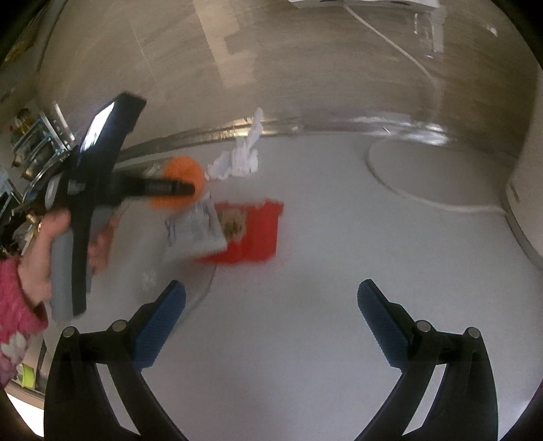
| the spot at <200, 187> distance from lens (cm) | 23.3 |
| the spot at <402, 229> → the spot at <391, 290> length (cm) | 6.6 |
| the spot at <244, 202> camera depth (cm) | 26.1 |
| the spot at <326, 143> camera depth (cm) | 30.3 |
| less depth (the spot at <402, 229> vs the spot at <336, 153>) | spot at <402, 229> |
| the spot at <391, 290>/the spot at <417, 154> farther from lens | spot at <417, 154> |
